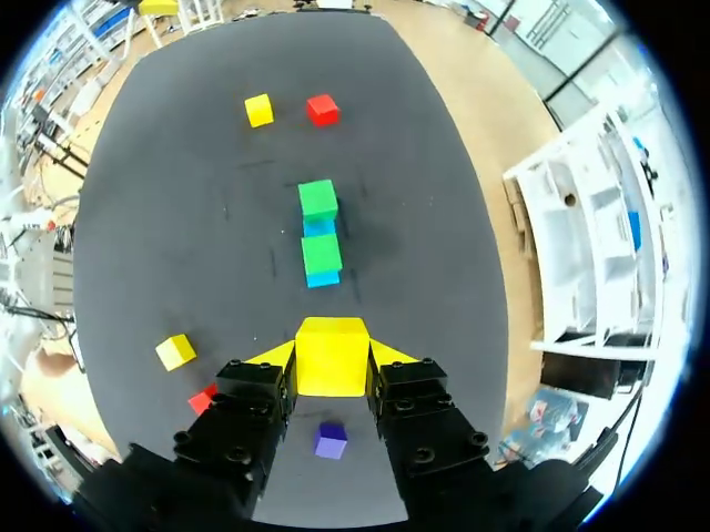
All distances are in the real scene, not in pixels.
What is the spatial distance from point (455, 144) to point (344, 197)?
20.6 cm

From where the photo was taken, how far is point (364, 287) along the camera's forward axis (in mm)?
253

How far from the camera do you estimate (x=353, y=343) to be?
0.303ft

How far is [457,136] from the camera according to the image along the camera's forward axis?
0.304 meters

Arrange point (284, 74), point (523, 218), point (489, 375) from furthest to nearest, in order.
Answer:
point (523, 218)
point (284, 74)
point (489, 375)

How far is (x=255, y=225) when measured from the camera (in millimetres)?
248

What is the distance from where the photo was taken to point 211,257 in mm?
236

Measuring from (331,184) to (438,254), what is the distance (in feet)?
0.518

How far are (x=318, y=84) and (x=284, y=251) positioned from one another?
267 mm

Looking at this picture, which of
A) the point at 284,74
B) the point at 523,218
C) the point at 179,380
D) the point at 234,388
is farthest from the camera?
the point at 523,218

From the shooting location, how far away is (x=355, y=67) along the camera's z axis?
306mm

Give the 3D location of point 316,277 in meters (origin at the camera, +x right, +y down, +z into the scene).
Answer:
(-0.022, 0.018, 0.218)

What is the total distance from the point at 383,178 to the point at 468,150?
131.3 cm

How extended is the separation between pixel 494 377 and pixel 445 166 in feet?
1.040

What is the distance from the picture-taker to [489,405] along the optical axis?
9.84 inches

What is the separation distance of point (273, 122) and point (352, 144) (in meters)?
0.112

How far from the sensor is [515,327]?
3.467ft

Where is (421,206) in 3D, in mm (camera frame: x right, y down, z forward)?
(101, -65, 276)

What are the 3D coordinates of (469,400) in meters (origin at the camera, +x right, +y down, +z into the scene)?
(0.183, 0.201, 0.248)

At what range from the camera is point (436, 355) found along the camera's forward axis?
0.826 ft

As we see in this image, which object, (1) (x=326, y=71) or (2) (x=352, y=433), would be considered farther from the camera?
(1) (x=326, y=71)

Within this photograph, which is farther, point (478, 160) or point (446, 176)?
point (478, 160)

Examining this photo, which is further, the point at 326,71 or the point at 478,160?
the point at 478,160
